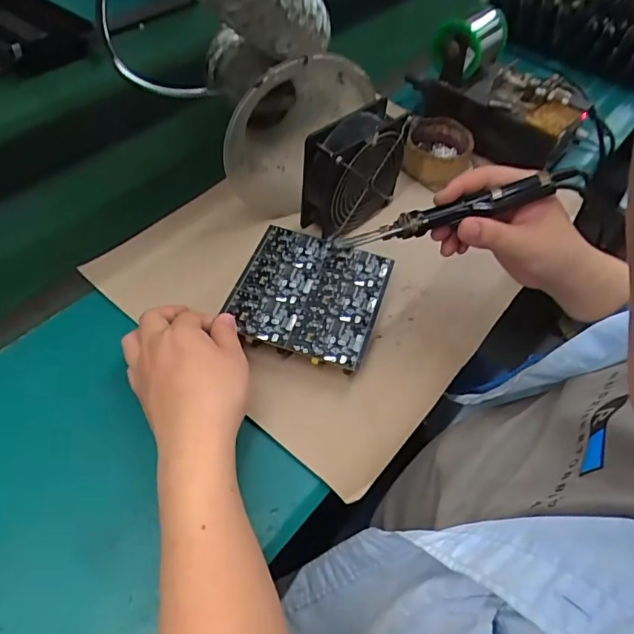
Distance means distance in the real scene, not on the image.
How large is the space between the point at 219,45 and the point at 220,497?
1.645ft

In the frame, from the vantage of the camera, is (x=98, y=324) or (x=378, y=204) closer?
(x=98, y=324)

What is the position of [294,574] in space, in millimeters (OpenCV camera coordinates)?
(-21, 235, 465)

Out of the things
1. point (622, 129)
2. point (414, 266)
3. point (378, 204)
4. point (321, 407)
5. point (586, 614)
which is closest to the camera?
point (586, 614)

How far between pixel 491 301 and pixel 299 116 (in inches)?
11.95

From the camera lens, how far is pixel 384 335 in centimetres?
49.9

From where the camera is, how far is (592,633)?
0.178m

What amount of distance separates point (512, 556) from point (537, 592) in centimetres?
2.6

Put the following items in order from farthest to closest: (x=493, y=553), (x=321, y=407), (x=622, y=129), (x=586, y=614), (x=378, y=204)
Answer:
(x=622, y=129) → (x=378, y=204) → (x=321, y=407) → (x=493, y=553) → (x=586, y=614)

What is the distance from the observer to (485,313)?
0.545 meters

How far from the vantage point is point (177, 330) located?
1.331ft

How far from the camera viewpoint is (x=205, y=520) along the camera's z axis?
1.050ft

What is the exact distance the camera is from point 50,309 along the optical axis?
48.3cm

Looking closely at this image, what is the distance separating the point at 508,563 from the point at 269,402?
0.255 meters

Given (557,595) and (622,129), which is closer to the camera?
(557,595)

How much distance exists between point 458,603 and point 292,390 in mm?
233

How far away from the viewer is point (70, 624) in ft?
1.123

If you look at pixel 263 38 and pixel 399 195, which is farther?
pixel 399 195

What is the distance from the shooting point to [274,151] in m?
0.586

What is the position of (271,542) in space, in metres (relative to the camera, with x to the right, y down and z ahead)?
(-0.034, 0.170, 0.384)

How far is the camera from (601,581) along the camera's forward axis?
18.9 centimetres

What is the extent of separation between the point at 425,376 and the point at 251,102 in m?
0.302

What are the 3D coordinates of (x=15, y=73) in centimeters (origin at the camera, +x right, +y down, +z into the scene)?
(-44.3, -35.8, 75.1)
